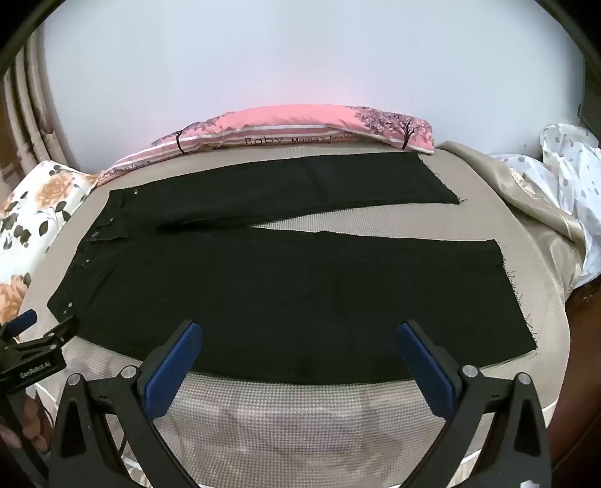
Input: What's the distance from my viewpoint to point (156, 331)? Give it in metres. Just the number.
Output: 0.223
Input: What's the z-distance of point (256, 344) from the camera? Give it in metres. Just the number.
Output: 0.214
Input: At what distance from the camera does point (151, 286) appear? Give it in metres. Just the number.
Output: 0.264
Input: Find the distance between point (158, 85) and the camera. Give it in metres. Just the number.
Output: 0.519
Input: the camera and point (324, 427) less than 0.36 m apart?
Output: yes
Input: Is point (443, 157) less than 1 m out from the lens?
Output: yes
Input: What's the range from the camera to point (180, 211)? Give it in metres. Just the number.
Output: 0.333
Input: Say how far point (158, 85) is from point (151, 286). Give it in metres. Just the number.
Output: 0.725
